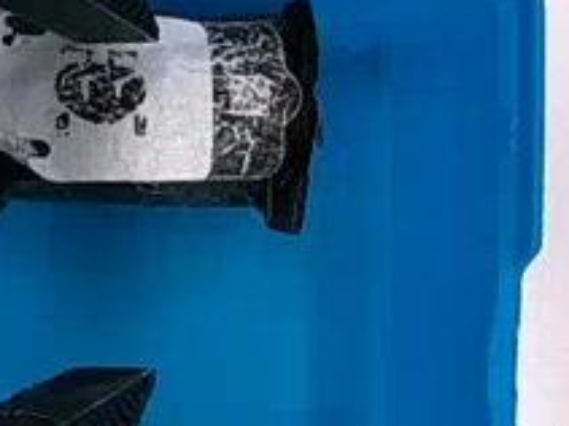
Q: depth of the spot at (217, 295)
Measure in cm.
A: 24.7 centimeters
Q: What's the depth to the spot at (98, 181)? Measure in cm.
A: 18.2 centimeters
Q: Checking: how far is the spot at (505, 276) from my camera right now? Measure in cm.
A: 21.8 centimeters
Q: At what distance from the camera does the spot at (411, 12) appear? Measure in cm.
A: 22.9 centimeters
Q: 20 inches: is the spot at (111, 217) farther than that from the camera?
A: no
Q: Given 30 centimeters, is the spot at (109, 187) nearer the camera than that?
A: yes
